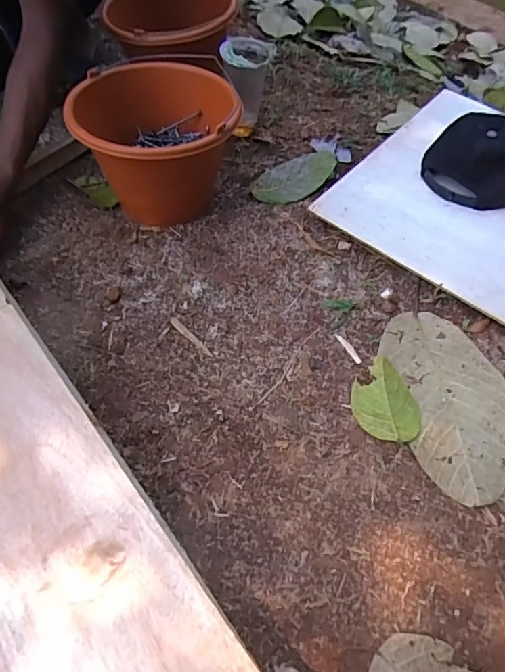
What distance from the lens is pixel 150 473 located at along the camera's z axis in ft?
1.810

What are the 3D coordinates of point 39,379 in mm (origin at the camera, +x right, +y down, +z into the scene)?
(-228, 47, 518)

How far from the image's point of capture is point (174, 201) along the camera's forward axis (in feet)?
2.531

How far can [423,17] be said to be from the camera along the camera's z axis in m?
2.096

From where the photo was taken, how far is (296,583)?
50.3 cm

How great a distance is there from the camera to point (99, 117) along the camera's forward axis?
713 millimetres

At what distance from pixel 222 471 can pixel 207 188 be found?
1.628ft

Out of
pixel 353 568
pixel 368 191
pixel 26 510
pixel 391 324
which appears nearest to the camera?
pixel 26 510

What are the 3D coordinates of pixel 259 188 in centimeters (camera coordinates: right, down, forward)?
(1.2, -25.4, 83.1)

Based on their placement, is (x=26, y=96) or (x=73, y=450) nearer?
(x=73, y=450)

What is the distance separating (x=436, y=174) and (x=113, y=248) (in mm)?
538

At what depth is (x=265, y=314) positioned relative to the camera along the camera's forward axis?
0.690 m

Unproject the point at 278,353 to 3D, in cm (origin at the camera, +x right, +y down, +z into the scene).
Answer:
(3.5, 2.4, 65.5)

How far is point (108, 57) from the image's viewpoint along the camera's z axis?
1.007 metres

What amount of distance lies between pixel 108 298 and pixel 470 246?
1.790 feet

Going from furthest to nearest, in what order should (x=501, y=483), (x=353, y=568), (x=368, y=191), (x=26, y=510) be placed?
(x=368, y=191) → (x=501, y=483) → (x=353, y=568) → (x=26, y=510)

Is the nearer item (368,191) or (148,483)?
(148,483)

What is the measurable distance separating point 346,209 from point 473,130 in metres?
0.250

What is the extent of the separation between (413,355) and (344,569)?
11.71 inches

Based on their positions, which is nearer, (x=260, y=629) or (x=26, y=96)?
(x=260, y=629)

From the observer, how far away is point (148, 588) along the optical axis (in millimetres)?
419

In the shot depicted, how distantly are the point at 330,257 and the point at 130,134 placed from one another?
368 mm

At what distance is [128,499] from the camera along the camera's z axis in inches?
17.98
